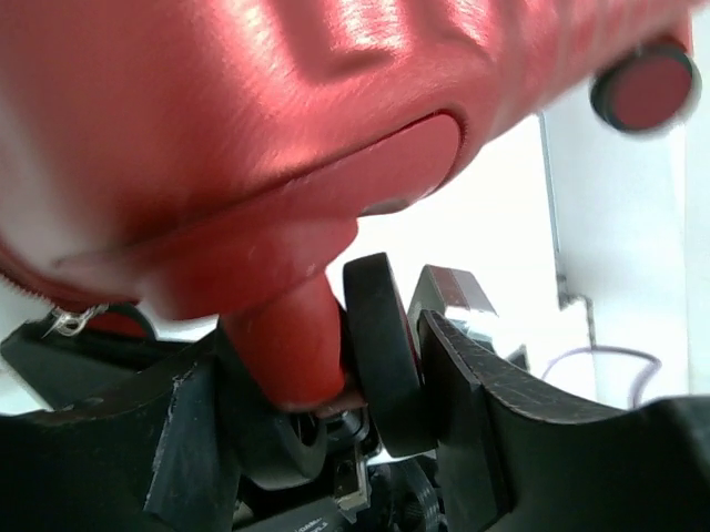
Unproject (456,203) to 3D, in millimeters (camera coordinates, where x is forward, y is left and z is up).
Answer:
(487, -110, 77)

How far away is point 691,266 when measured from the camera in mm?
605

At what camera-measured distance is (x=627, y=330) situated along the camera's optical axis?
690 millimetres

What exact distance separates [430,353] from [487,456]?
5.0 cm

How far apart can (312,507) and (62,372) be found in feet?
0.335

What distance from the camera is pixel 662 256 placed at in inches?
24.67

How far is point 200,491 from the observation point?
0.291ft

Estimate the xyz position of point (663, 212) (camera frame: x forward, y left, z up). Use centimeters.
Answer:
(60.9, -43.4, 8.5)

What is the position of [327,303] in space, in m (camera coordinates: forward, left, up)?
(0.094, 0.007, -0.007)

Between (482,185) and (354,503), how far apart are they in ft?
1.453

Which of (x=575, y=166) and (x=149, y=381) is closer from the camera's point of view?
(x=149, y=381)

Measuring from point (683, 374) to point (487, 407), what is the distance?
0.760 metres

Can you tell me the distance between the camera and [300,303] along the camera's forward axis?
0.088m

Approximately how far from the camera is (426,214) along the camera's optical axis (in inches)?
17.83

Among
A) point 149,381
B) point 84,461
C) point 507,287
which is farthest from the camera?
point 507,287

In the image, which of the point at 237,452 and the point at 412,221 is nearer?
the point at 237,452

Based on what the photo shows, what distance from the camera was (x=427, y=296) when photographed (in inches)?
7.03

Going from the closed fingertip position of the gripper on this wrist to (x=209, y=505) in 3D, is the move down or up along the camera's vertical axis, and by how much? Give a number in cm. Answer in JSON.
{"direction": "down", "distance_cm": 3.5}

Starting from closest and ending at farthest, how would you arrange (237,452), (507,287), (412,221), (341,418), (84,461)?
1. (84,461)
2. (237,452)
3. (341,418)
4. (412,221)
5. (507,287)

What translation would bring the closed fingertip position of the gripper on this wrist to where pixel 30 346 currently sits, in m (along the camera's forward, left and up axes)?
(0.001, 0.109, -0.010)

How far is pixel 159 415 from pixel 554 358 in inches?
27.00

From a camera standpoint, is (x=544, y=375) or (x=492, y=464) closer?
(x=492, y=464)

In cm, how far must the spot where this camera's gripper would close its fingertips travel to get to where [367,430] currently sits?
4.6

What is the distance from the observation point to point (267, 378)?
9.5 cm

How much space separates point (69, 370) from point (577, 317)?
71.9 centimetres

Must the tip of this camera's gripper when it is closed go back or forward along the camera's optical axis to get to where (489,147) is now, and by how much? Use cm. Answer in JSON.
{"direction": "forward", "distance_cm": 37.9}

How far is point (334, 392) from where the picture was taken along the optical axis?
0.102m
